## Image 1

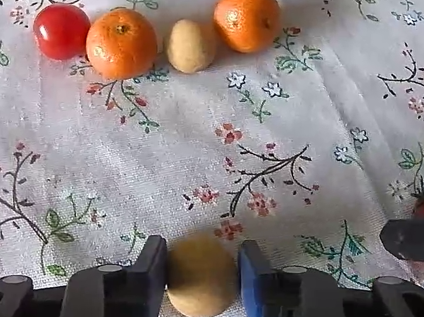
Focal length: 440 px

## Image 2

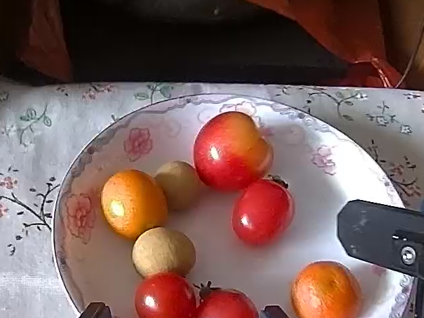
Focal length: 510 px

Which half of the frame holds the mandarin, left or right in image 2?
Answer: right
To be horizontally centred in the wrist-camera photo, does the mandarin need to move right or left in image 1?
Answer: right
